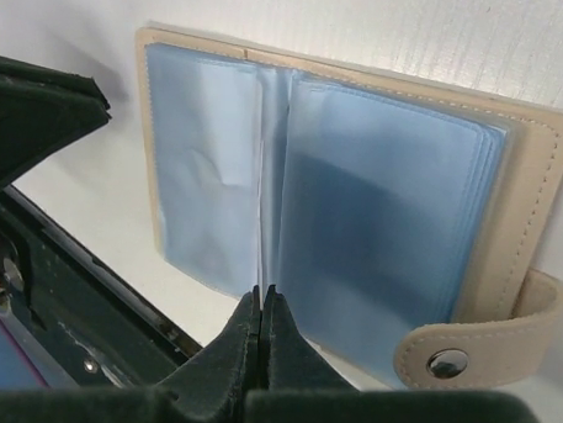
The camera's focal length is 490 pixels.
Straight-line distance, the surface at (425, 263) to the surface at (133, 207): 0.159 metres.
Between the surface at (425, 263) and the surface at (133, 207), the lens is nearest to the surface at (425, 263).
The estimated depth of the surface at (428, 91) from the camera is 0.130 metres.
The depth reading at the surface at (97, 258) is 0.296 metres.
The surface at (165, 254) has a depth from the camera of 0.226 metres.
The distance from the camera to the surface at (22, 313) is 0.425 metres.
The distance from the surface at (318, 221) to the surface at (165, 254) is 0.094 metres.
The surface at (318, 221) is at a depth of 0.162 metres.
